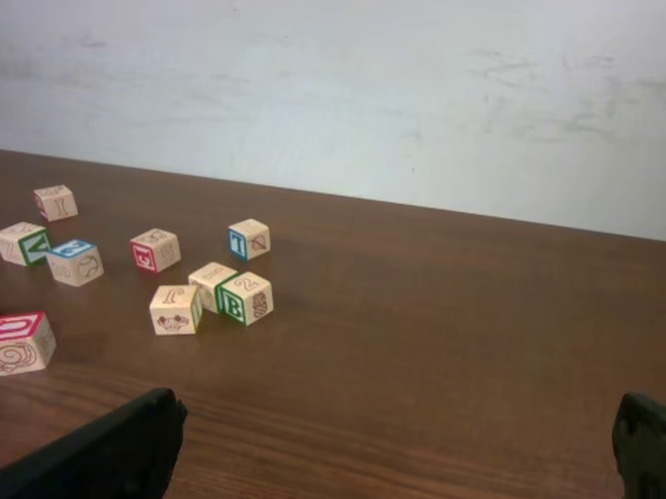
Query: In this image, how far are the gripper's fingertips from the tan block located at (175, 305)?
Result: 31.1 centimetres.
